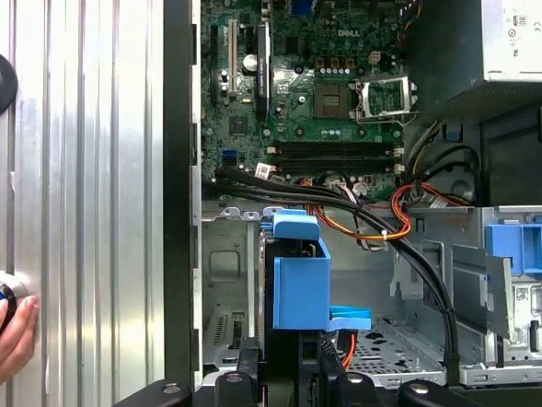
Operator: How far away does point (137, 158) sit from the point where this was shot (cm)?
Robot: approximately 42.9 centimetres
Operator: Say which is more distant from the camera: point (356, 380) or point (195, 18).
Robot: point (195, 18)
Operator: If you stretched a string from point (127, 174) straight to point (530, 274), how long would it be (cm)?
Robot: approximately 41.3 centimetres
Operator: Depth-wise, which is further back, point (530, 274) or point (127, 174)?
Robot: point (127, 174)
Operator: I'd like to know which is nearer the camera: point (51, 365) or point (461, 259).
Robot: point (461, 259)
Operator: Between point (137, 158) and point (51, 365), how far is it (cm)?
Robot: approximately 26.0 centimetres
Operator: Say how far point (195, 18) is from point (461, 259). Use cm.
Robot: approximately 29.8 centimetres
